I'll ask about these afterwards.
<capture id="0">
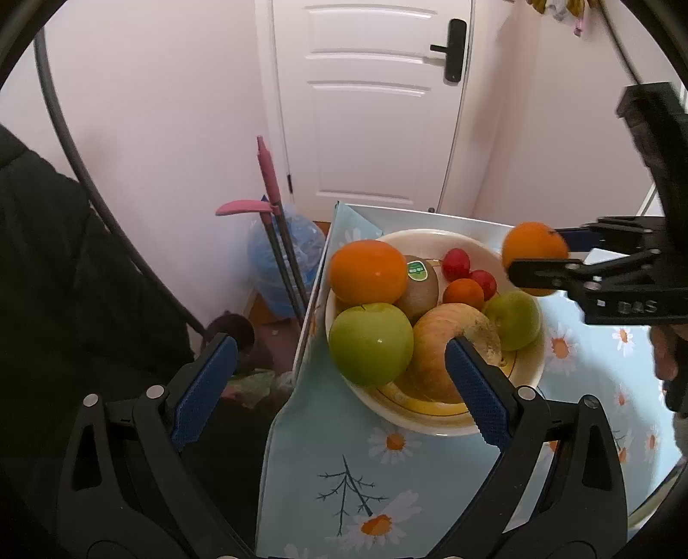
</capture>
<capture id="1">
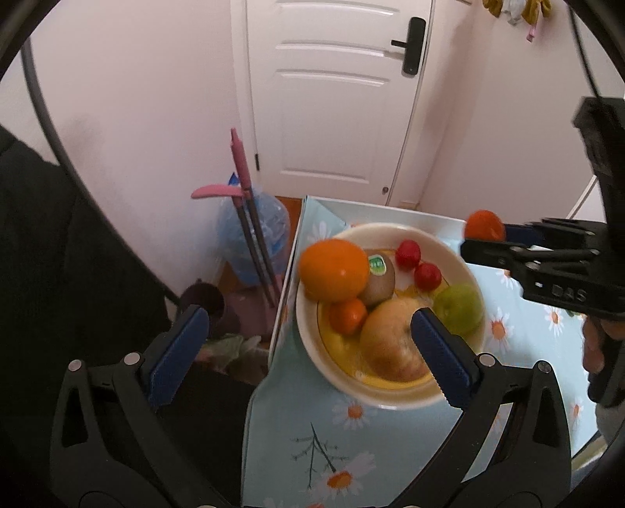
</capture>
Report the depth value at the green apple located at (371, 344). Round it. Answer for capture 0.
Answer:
14 centimetres
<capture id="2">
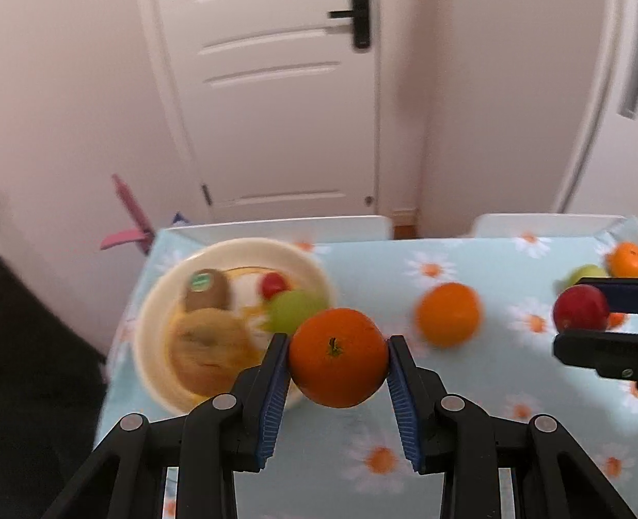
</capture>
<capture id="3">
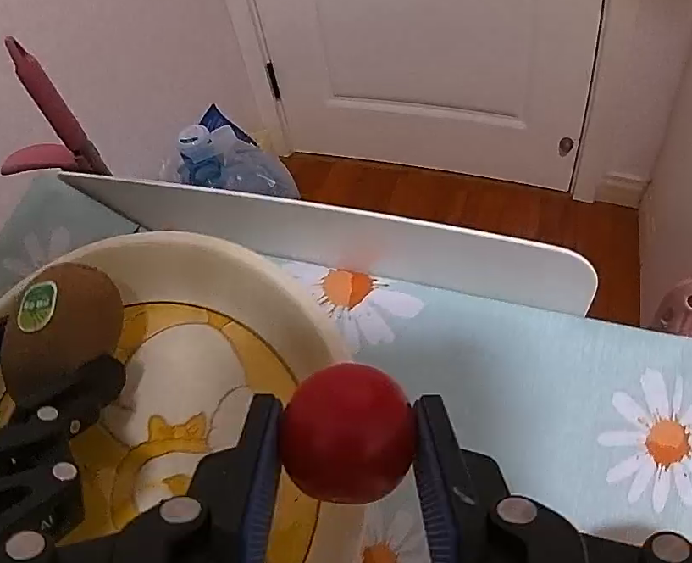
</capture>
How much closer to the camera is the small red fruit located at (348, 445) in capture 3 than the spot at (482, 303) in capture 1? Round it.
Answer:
10 centimetres
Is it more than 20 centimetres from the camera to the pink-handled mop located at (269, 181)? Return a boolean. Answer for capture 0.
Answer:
true
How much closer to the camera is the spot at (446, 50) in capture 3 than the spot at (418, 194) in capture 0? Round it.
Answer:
21 centimetres
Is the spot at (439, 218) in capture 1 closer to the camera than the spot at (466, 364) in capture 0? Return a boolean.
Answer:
false
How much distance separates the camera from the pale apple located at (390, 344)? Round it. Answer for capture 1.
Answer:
15 centimetres
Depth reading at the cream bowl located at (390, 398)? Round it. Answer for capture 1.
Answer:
16 centimetres
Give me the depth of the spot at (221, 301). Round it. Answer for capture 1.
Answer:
79 centimetres
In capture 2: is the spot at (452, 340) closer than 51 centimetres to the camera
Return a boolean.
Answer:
true
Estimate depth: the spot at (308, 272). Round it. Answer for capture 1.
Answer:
18 centimetres
